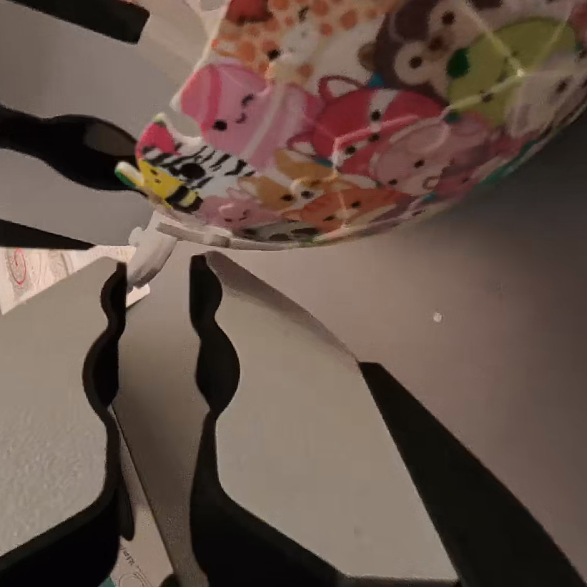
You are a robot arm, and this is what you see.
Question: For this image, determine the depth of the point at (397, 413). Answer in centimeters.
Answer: 9.0

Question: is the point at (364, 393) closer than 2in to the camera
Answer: no

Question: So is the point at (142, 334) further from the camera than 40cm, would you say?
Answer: no

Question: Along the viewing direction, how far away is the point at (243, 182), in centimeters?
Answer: 9.5

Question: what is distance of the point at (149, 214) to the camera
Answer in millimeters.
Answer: 158

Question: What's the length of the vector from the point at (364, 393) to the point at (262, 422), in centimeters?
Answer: 1.8

